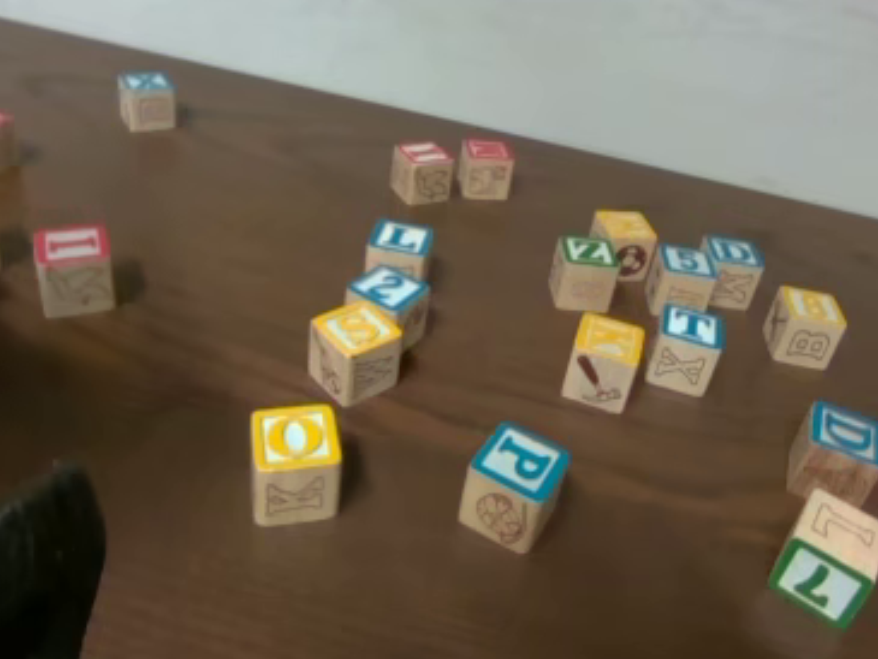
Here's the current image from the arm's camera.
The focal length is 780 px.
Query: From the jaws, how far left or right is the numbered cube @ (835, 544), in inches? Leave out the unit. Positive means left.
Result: -4.9
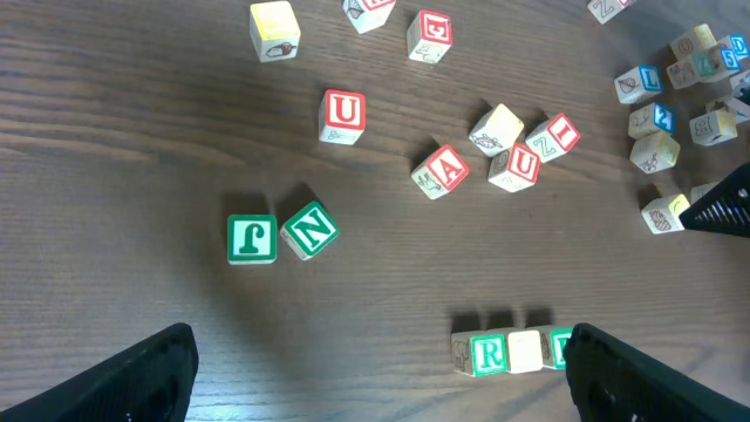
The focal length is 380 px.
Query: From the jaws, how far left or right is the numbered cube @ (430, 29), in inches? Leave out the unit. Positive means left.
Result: -1.8
